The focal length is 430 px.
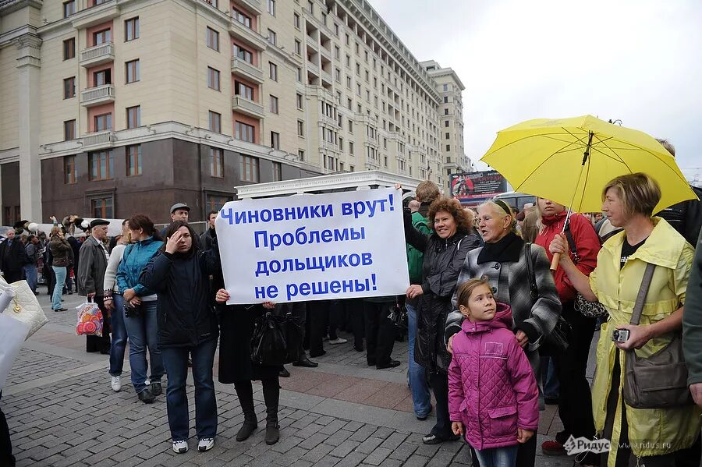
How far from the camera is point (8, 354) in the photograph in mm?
2922

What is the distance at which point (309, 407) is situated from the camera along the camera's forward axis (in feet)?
14.8

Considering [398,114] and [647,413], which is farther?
[398,114]

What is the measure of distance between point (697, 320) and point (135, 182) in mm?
31160

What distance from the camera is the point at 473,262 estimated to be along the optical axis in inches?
123

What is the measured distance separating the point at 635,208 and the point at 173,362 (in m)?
3.64

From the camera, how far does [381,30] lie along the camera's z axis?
62.8m

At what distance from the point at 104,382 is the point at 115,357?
603 millimetres

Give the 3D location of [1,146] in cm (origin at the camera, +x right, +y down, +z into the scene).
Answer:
(-2781, -688, 3425)

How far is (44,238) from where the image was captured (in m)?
16.1

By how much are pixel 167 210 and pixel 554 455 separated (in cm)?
2771

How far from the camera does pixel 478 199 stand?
133 feet

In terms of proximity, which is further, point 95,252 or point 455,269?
point 95,252

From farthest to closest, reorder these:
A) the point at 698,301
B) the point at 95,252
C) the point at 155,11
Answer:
the point at 155,11, the point at 95,252, the point at 698,301

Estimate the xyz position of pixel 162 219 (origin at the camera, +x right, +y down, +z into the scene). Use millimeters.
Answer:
(-12113, -903, 27703)

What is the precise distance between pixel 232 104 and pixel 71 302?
22643 mm

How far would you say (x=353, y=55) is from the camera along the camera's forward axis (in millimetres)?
54500

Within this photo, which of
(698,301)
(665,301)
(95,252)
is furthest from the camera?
(95,252)

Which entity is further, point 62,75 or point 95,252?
point 62,75

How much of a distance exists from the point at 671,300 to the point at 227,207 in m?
3.27

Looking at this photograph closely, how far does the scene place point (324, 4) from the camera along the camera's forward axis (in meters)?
47.8

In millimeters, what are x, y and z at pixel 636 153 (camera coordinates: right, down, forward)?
(1886, -525, 2842)

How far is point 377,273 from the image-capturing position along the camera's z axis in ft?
12.3
